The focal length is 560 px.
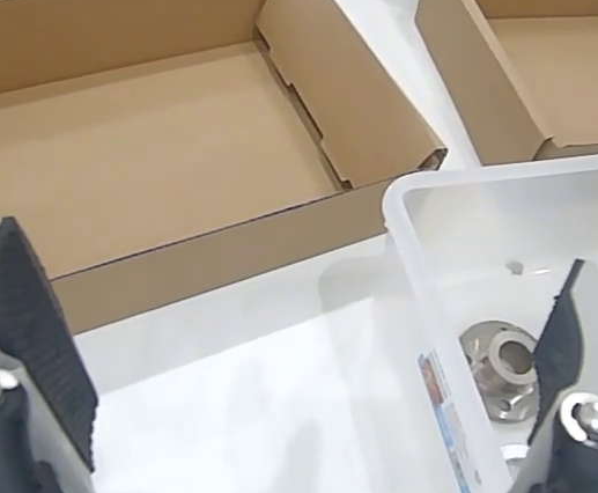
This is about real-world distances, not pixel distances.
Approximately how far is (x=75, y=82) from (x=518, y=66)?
35.8 cm

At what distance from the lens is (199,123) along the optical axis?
39.6 cm

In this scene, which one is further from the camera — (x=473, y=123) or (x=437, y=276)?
(x=473, y=123)

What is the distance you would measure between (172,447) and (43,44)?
29.0 cm

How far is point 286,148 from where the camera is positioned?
0.392 m

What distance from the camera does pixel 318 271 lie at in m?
0.344

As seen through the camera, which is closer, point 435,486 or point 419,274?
point 419,274

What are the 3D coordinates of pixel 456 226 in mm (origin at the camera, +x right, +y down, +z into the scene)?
(83, -11, 297)

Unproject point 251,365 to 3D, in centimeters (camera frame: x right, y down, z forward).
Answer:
(-2.6, 6.6, 30.9)

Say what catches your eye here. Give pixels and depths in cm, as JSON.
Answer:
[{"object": "tray", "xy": [401, 204], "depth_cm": 25.6}]

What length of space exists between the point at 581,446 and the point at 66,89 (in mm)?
410

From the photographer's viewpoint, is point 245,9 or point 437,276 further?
point 245,9

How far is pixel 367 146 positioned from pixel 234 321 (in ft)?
0.451

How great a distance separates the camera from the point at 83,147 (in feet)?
1.223

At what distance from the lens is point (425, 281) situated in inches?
9.48

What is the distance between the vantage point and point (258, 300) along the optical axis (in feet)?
1.080

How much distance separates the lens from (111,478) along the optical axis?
10.60 inches

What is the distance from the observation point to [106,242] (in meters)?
0.336
